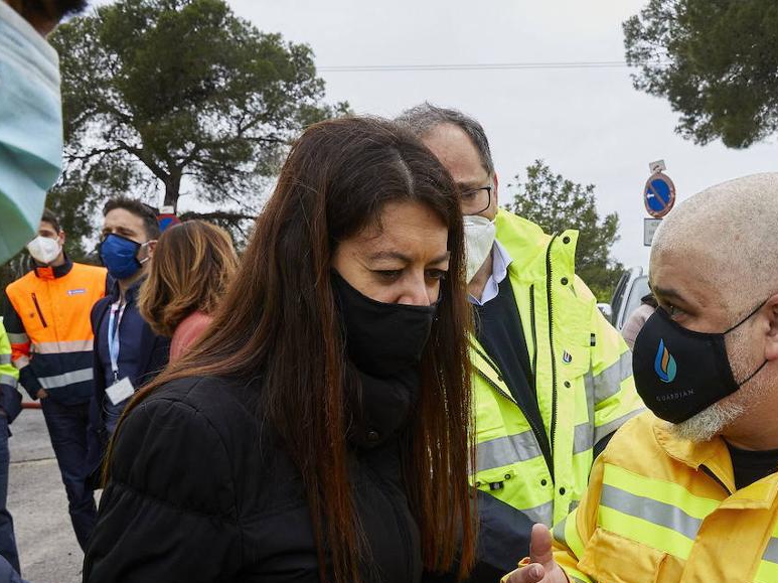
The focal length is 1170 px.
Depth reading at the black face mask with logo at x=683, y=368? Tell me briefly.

Depth: 107.4 cm.

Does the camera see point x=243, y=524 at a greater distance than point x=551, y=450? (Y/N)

N

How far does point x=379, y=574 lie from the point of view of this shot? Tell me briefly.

Roughly 105.9 cm from the viewpoint.

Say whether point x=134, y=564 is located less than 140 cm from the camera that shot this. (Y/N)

Y

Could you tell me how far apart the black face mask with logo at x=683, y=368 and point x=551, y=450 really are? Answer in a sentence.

It comes to 33.8 cm.

